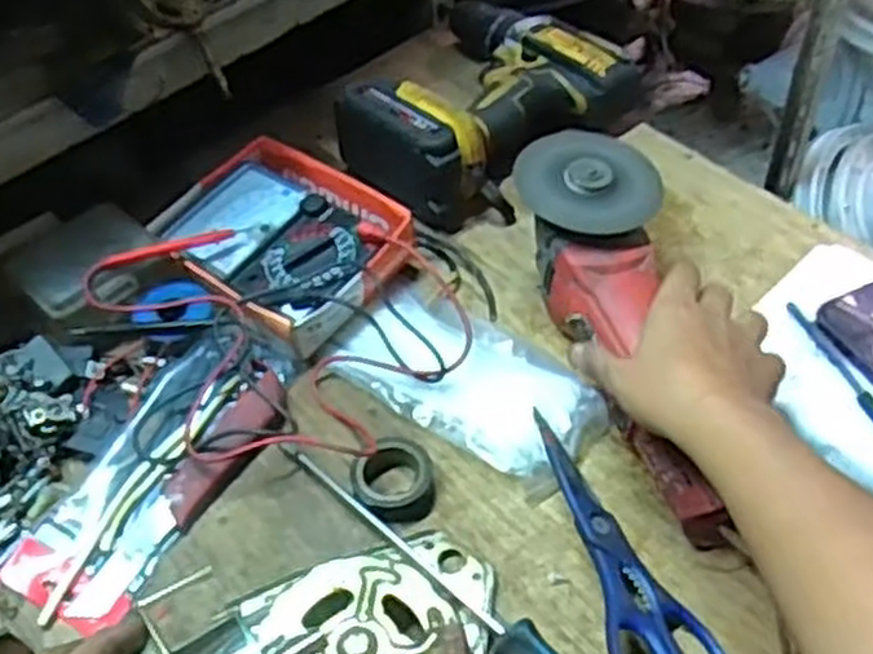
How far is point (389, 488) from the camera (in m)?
0.588
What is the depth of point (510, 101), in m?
0.751
